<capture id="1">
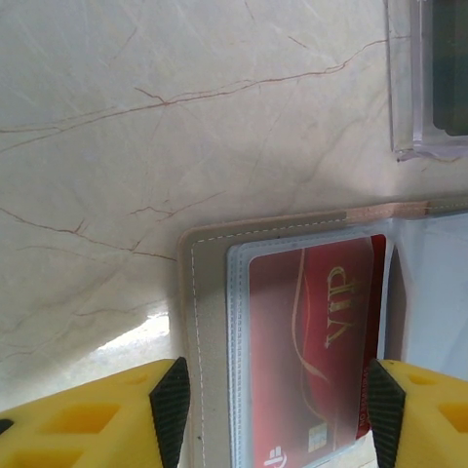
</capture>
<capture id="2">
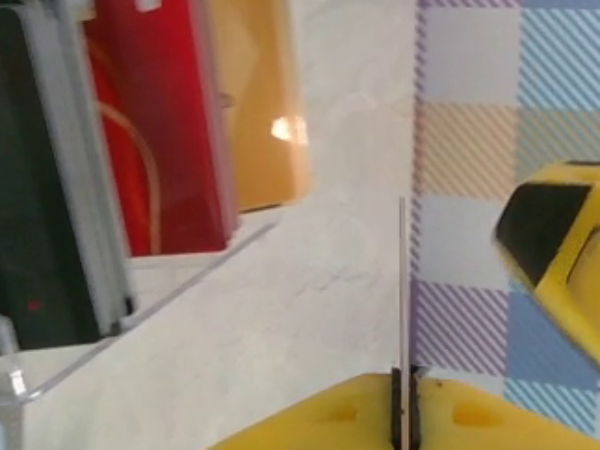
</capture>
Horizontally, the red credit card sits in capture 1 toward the right.
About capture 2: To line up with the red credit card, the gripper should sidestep left.
